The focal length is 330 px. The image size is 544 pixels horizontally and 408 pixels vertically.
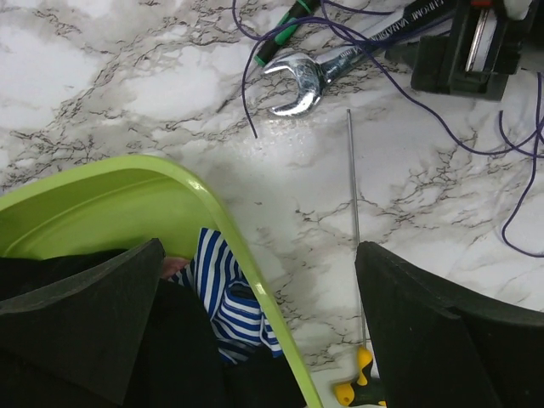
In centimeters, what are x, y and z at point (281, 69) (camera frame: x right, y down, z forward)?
(0.6, -10.6, 25.5)

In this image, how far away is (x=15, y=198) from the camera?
216mm

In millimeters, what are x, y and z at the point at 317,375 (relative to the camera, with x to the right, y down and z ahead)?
(40, 155, 306)

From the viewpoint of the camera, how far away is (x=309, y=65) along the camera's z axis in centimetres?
25.1

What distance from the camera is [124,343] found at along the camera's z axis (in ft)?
0.361

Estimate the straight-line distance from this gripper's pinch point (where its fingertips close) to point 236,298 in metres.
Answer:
0.112

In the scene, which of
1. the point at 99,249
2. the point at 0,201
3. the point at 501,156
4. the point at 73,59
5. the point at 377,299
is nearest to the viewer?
the point at 377,299

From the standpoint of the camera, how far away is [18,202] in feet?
0.712

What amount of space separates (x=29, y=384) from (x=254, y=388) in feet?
0.691

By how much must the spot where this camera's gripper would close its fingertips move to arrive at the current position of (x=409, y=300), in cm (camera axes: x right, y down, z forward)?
(4.4, 0.7, -5.7)

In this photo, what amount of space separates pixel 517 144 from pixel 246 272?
0.220 meters

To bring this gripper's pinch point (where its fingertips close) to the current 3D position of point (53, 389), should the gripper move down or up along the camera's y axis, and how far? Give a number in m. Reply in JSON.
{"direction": "down", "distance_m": 0.022}

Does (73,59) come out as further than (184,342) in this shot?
Yes

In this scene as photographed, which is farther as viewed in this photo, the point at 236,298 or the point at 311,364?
the point at 311,364

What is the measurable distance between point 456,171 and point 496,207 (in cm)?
4.3

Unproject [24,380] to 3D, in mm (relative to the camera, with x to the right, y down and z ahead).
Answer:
(-50, 34, 66)

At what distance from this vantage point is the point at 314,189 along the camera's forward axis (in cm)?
27.1

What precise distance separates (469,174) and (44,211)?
0.335 meters

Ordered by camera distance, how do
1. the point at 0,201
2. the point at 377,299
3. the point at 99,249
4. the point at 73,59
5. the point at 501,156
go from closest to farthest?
the point at 377,299
the point at 0,201
the point at 501,156
the point at 73,59
the point at 99,249

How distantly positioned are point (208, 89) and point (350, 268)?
18.7cm

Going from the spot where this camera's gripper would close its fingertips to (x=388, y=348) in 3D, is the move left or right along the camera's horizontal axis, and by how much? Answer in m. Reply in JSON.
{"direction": "right", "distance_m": 0.044}

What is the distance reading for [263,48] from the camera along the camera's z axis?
0.249 meters

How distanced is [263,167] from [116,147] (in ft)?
0.425

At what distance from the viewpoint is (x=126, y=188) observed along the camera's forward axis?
0.273 meters

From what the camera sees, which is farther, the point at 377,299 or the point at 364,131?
the point at 364,131

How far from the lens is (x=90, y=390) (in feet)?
0.294

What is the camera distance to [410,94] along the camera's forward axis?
247 mm
